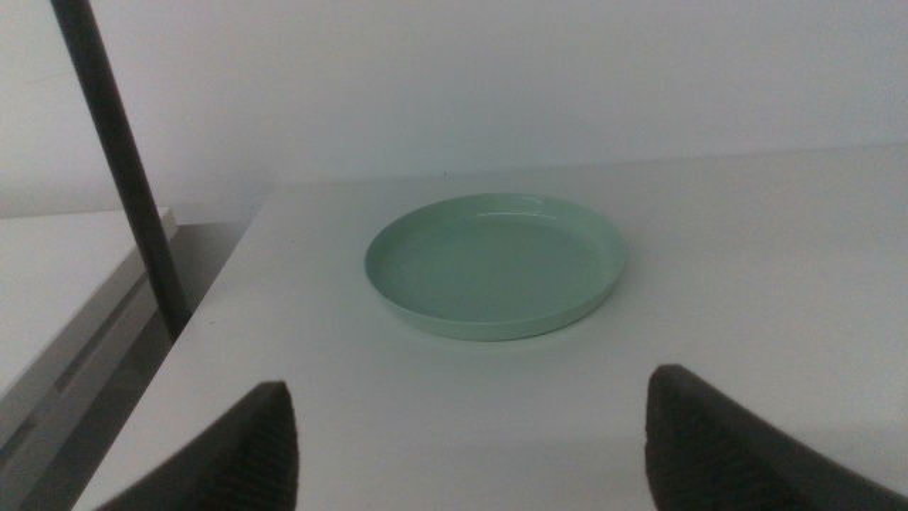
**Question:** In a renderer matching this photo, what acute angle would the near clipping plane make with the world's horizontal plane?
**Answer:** Approximately 61 degrees

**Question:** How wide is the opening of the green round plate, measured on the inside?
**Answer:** Approximately 0.182 m

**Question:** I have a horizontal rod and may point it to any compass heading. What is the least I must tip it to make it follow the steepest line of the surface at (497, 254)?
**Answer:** Approximately 0 degrees

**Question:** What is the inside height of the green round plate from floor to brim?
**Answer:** Approximately 0.017 m

